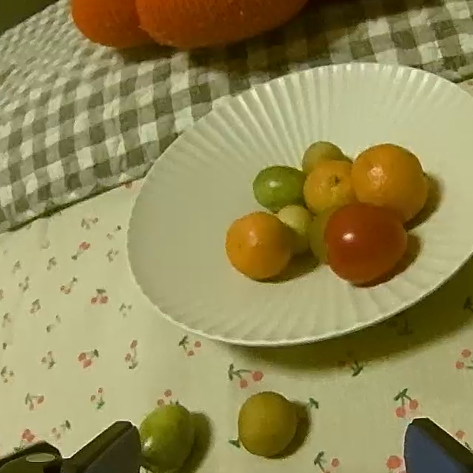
Prompt: With respect to the green fruit at (167, 438), does the red fruit at (364, 243) appear down or up in the frame?
Response: up

Prompt: in the image, relative to the white ribbed plate at (215, 304), is the red fruit at (364, 243) left or right?
Response: right

Prompt: With the green fruit at (167, 438) as reference, answer right or left: where is the red fruit at (364, 243) in the image?
Response: right

Prompt: From the camera's view, does the green fruit at (167, 438) sit to the right or to the left of the yellow-brown fruit at (266, 424)?
Response: left

Prompt: If someone slid the white ribbed plate at (215, 304) over to the yellow-brown fruit at (266, 424), would it travel up or down in the frame?
Response: down

